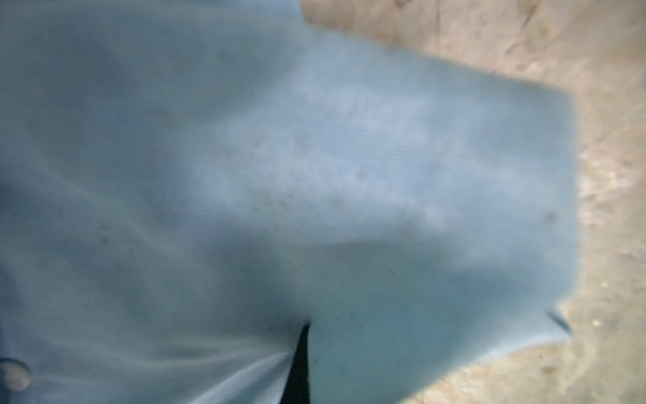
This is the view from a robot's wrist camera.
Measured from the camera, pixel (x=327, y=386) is 2.9 inches away.
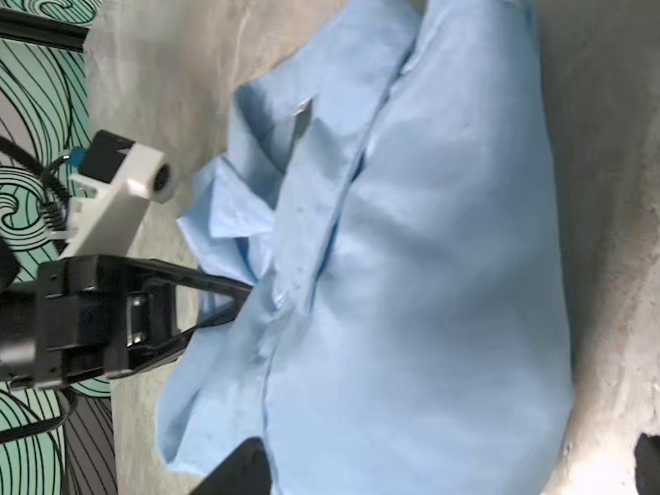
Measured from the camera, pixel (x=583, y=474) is 5.4 inches away.
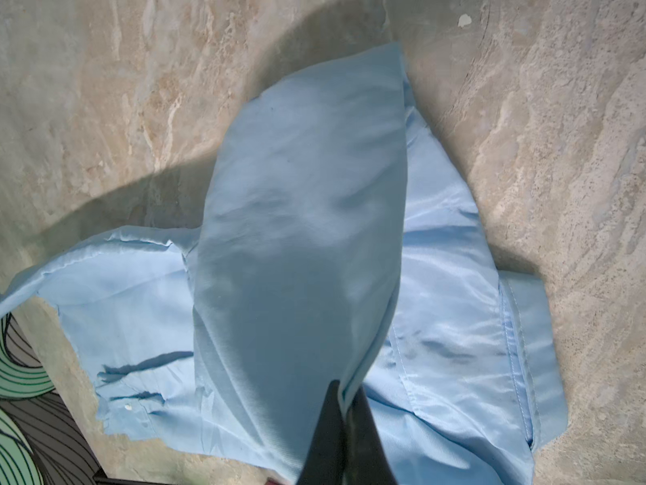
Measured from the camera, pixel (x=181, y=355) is 15.1 inches away.
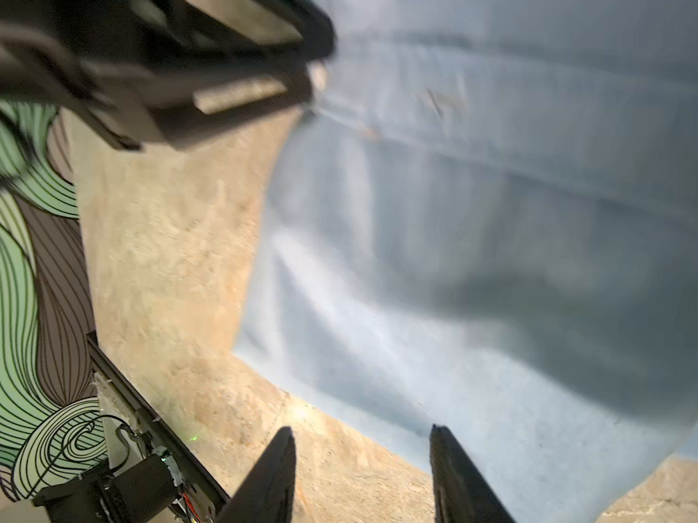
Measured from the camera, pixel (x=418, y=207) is 5.3 inches away.
